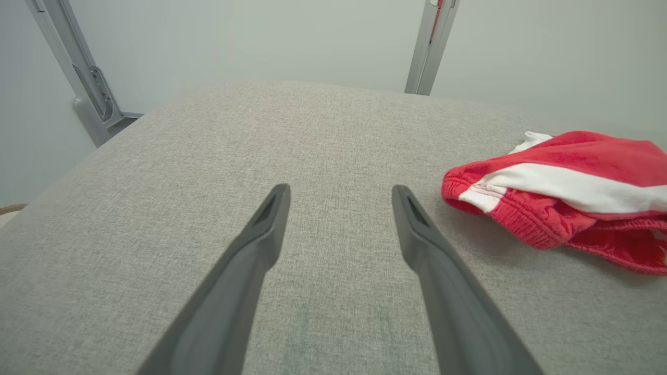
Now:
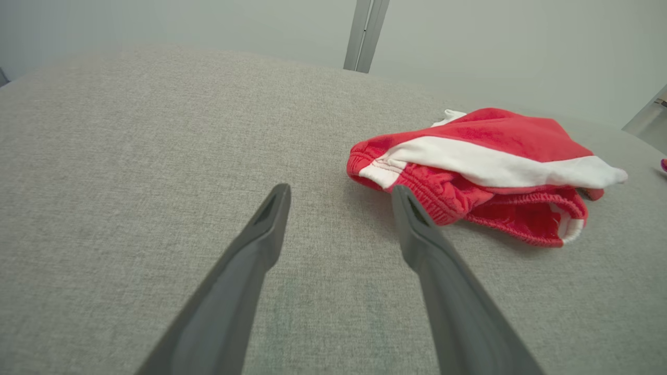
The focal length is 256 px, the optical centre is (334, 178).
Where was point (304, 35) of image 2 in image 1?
[368, 62]
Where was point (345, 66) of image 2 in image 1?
[406, 88]
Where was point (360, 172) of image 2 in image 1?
[460, 196]
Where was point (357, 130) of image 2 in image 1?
[439, 155]
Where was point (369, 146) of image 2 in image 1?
[465, 171]
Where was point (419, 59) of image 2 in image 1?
[485, 78]
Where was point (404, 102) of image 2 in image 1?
[481, 125]
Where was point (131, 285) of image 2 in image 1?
[268, 286]
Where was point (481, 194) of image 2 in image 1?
[584, 219]
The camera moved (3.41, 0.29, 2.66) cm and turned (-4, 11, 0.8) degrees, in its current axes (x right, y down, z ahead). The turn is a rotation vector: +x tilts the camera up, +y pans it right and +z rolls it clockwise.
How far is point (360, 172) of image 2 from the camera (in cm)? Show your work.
Match in image 1: (460, 196)
Lens distortion: small
Corrected for the turn = (460, 196) rotated by (4, -11, -0.8) degrees = (403, 176)
Shift in x = 403 - 360 = 43 px
Pixels from centre = 403 - 334 = 69 px
Depth = (focal length * move right - pixels from centre * move ahead) / shift = (256 * 3.41 - 69 * 2.66) / 43 = (872.96 - 183.54) / 43 = 689.42 / 43 = 16.0 cm
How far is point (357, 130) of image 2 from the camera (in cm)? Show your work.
Match in image 1: (439, 155)
Lens distortion: small
Corrected for the turn = (439, 155) rotated by (4, -11, -0.8) degrees = (385, 138)
Shift in x = 385 - 357 = 28 px
Pixels from centre = 385 - 334 = 51 px
Depth = (focal length * move right - pixels from centre * move ahead) / shift = (256 * 3.41 - 51 * 2.66) / 28 = (872.96 - 135.66) / 28 = 737.3 / 28 = 26.3 cm
